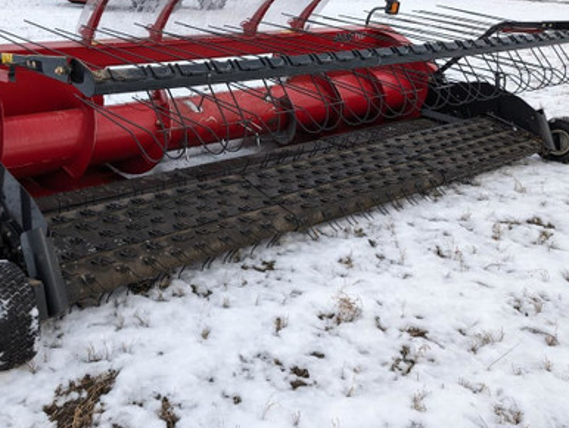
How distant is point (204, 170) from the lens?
11.9 feet

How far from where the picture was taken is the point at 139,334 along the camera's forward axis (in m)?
2.52

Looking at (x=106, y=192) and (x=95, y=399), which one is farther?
(x=106, y=192)

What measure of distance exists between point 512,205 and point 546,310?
1.26m

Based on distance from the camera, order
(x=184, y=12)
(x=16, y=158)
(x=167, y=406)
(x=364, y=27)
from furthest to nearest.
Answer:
1. (x=364, y=27)
2. (x=184, y=12)
3. (x=16, y=158)
4. (x=167, y=406)

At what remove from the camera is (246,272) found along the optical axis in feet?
10.1

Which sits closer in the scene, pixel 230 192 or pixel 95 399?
pixel 95 399

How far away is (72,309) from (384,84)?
10.2 ft

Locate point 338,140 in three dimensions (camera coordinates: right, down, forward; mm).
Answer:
(374, -517, 4324)

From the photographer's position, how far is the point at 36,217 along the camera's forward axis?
2.25 meters

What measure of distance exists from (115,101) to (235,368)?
3.97m

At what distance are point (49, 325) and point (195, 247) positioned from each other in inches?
27.6

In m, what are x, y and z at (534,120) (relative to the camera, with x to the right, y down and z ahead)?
(1.85, -0.70, 4.70)

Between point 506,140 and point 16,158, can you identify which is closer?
point 16,158

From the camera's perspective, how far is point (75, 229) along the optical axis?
8.78 feet

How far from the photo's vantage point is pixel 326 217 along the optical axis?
328cm

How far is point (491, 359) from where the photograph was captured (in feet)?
8.39

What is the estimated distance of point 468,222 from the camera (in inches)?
149

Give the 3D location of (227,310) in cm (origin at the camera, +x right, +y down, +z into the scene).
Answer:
(-26, 43, 273)

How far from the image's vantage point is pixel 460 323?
278 centimetres

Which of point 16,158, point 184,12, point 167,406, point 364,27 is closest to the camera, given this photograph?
point 167,406

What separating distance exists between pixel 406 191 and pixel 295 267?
93 centimetres

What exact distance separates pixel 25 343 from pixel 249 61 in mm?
1414
